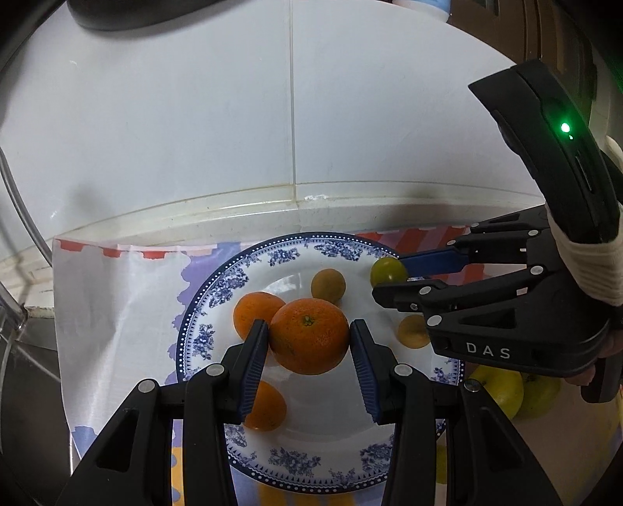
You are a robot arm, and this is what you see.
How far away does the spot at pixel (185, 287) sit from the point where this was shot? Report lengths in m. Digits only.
0.206
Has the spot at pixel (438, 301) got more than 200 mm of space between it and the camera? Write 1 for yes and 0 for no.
0
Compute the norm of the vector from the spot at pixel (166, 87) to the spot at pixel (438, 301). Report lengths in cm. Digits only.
23.7
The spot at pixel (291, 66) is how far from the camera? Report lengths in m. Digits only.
0.136
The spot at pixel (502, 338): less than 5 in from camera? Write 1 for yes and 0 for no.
1
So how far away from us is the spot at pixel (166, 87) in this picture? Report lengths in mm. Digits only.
125
